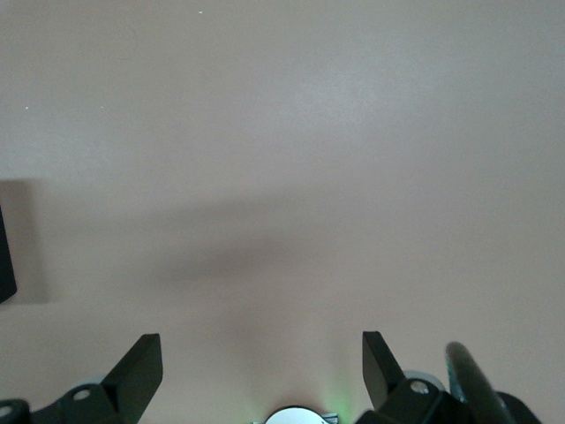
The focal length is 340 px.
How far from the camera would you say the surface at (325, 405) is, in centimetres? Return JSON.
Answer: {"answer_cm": 72.3}
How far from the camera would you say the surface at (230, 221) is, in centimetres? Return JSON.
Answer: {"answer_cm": 64.7}
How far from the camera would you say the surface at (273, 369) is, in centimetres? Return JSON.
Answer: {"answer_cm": 70.9}
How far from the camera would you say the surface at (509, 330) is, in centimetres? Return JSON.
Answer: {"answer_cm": 67.3}
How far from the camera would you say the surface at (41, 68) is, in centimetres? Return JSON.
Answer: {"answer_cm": 60.2}
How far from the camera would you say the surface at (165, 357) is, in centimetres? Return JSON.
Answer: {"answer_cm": 71.1}
